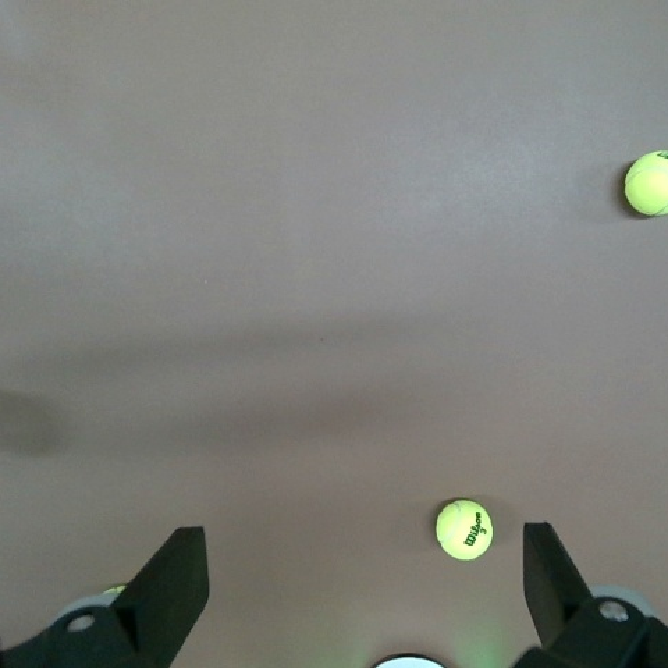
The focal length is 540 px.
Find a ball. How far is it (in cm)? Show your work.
Position in the image: (464, 529)
Opposite edges: (464, 498), (464, 560)
Apparent span = 560 − 498 = 62 px
True span ≈ 7.0 cm
Distance = focal length × true span ÷ apparent span = 540 × 7.0 ÷ 62 = 61.0 cm
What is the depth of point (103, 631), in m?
0.101
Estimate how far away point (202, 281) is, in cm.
64.8
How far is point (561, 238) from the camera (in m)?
0.623
